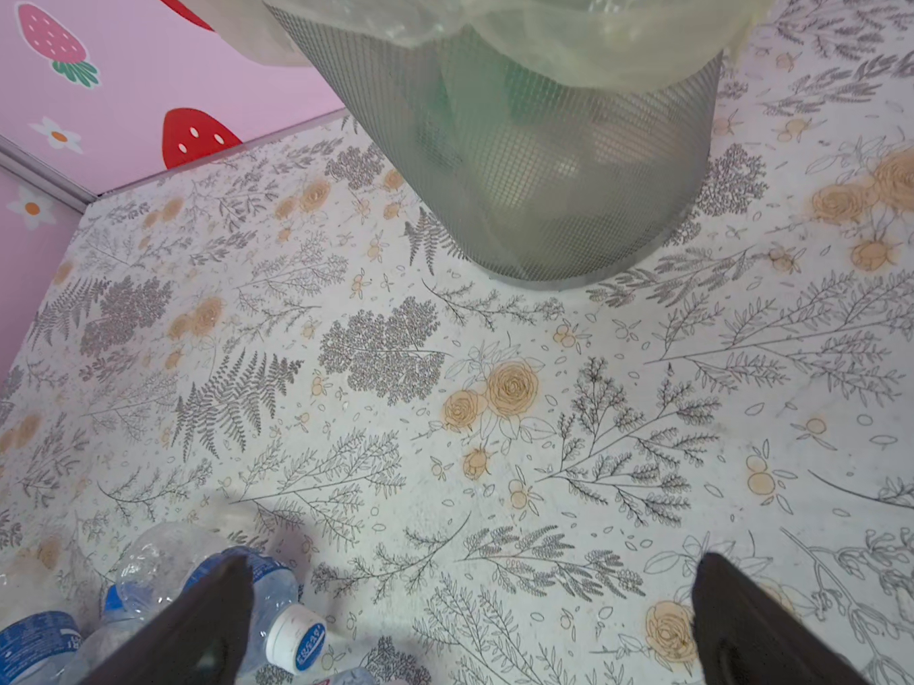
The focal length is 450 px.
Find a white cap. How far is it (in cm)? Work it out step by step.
Location: (298, 633)
Opposite edges: (271, 625), (320, 654)
Size in the image = sqrt((320 - 271)**2 + (654 - 625)**2) = 57 px
Actual size ~ 3.5 cm
Distance from the camera = focal length * actual size / size in the image = 450 * 3.5 / 57 = 27.6 cm
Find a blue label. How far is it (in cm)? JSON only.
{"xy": [42, 636], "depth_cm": 35.8}
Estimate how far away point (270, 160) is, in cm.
57.9
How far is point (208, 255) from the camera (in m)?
0.549
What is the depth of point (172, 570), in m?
0.310
